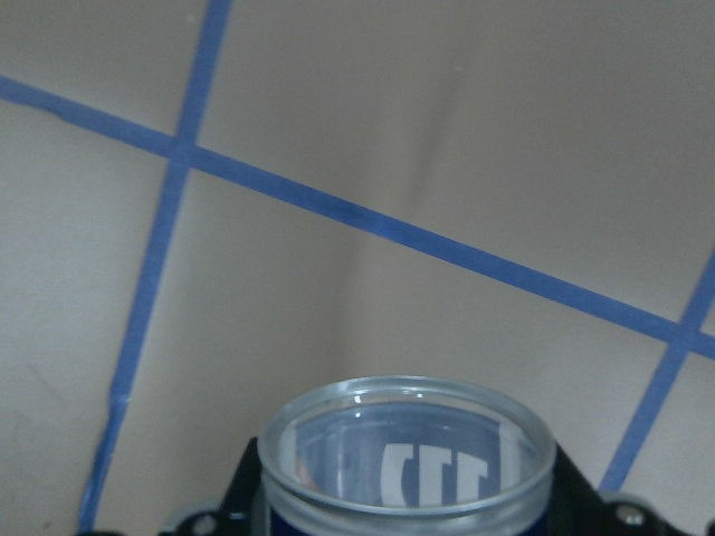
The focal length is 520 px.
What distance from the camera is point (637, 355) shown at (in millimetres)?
238

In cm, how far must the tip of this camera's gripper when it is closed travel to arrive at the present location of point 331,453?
2.6

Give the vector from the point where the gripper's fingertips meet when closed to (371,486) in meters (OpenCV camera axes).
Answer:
(-0.008, 0.016, 0.015)

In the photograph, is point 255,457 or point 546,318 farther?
point 546,318

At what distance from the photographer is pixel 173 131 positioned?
229 mm

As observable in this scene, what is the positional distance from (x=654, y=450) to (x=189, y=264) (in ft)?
0.78

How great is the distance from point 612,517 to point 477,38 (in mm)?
184

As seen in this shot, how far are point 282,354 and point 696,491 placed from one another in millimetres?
211

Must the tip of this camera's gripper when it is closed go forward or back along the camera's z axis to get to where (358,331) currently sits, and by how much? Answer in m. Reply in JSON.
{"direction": "forward", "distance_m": 0.082}

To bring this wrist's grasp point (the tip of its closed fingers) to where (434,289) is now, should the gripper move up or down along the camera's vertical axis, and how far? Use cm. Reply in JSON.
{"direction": "up", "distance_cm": 4.9}

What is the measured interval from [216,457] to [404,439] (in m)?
0.12

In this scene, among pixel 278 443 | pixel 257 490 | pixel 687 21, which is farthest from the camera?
pixel 687 21

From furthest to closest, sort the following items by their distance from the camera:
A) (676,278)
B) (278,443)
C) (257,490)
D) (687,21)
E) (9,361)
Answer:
(9,361) > (676,278) > (687,21) > (278,443) > (257,490)

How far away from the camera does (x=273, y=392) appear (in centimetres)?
25.0

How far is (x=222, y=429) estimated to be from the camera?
0.26m

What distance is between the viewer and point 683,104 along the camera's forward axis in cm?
21.7

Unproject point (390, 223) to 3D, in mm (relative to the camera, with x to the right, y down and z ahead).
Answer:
(14, -21, 232)

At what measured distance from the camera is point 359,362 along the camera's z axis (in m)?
0.24

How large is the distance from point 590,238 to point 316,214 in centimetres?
12.2

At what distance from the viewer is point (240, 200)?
0.767 feet

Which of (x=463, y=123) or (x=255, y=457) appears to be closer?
(x=255, y=457)

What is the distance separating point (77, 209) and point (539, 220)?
209 mm

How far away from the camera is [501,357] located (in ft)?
0.79

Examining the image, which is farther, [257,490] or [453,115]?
[453,115]

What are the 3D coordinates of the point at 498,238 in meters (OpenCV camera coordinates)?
(0.062, -0.014, 0.231)

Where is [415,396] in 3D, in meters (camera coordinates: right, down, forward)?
(0.021, 0.047, 0.192)

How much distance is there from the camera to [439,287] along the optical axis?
237 mm
